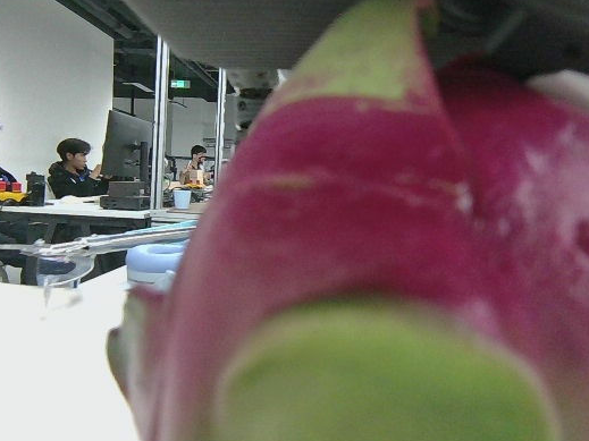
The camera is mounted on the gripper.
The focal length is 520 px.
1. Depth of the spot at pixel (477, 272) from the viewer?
Somewhere near 2.6 inches.
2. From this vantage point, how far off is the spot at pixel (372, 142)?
I'd estimate 2.7 inches.
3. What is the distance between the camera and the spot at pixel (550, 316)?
I'd estimate 2.5 inches.
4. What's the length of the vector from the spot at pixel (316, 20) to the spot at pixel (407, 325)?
Approximately 2.0 inches.
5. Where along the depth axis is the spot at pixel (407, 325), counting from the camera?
Its depth is about 2.5 inches.
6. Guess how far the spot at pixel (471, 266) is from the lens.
Close to 2.6 inches.
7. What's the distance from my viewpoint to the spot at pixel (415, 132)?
Somewhere near 2.7 inches.
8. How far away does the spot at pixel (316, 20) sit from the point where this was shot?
About 3.3 inches.
